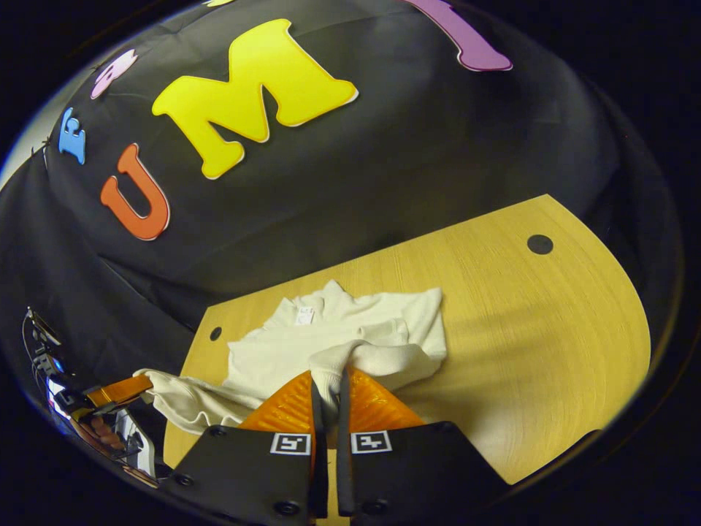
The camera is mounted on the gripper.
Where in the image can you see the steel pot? no steel pot visible
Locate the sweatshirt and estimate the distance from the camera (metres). (365,332), 0.378 metres
